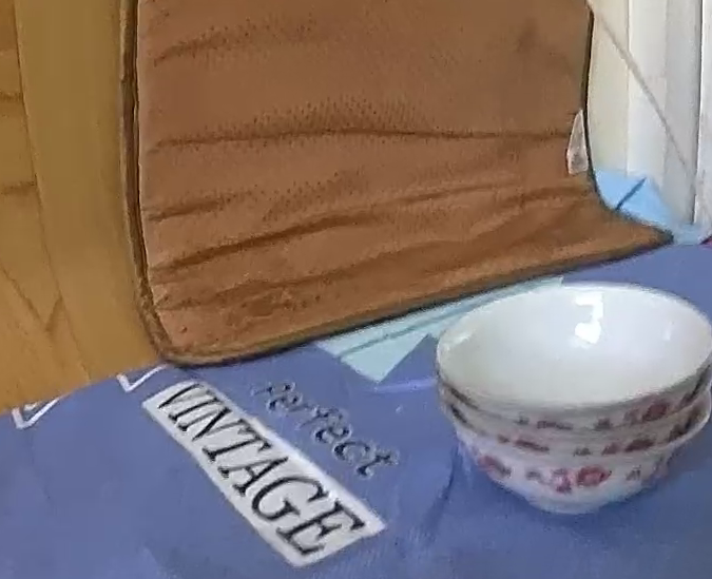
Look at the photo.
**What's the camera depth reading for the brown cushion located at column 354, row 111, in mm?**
roughly 495 millimeters

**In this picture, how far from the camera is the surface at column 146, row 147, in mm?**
roughly 439 millimeters

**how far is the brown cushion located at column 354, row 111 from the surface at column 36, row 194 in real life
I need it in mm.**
roughly 201 millimeters

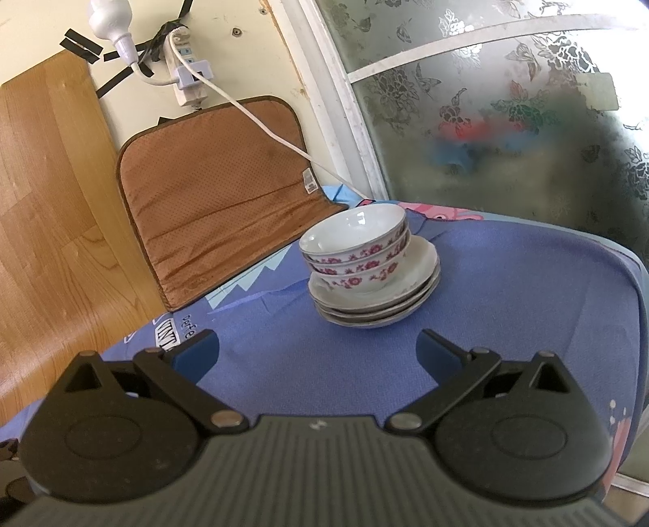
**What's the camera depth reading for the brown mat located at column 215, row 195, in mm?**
roughly 503 millimeters

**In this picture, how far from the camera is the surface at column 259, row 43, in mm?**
roughly 509 millimeters

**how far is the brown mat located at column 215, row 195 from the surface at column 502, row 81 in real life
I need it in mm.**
roughly 501 millimeters

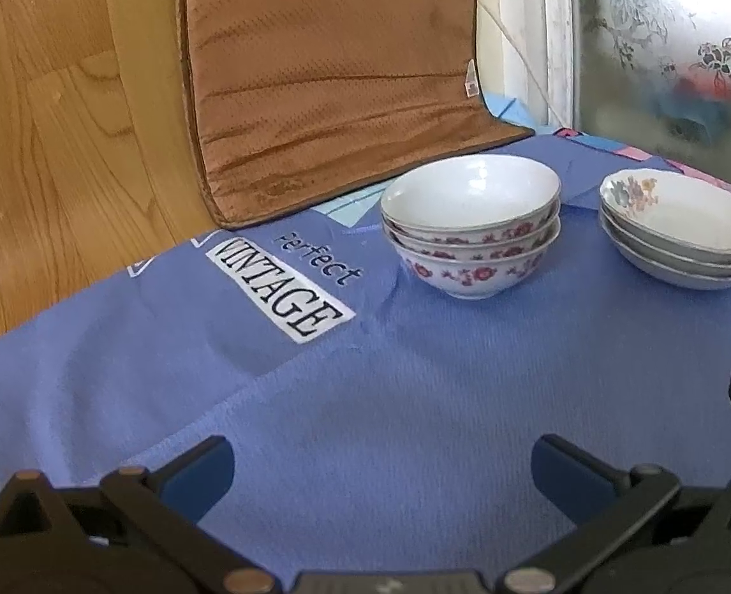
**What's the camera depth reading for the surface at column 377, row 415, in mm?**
roughly 182 millimeters

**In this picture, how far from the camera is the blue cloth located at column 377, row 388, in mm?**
roughly 194 millimeters

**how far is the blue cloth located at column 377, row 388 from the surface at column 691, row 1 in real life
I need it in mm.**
roughly 559 millimeters

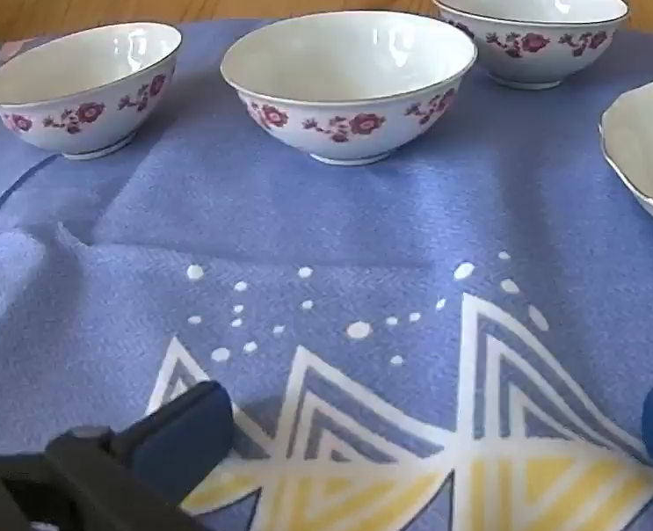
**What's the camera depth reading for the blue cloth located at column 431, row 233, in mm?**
roughly 198 millimeters

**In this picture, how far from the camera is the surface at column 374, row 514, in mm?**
roughly 130 millimeters

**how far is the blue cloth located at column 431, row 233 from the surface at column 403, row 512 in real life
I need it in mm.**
roughly 93 millimeters

